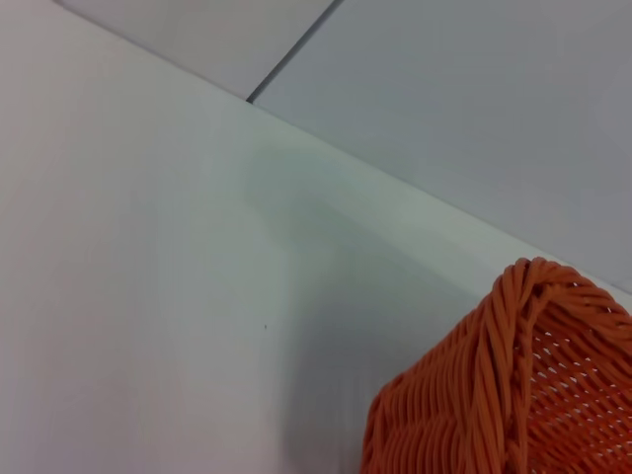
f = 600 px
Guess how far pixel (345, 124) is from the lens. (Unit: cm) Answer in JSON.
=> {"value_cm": 37.1}
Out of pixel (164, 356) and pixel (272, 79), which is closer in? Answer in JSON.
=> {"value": "pixel (164, 356)"}
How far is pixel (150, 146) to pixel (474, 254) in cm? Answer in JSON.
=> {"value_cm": 24.5}
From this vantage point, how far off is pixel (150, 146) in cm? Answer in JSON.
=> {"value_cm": 28.7}
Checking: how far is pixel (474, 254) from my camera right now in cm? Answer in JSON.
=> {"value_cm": 42.9}
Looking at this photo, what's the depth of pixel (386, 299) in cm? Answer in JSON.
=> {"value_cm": 34.4}
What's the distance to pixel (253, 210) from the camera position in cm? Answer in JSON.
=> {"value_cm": 31.0}
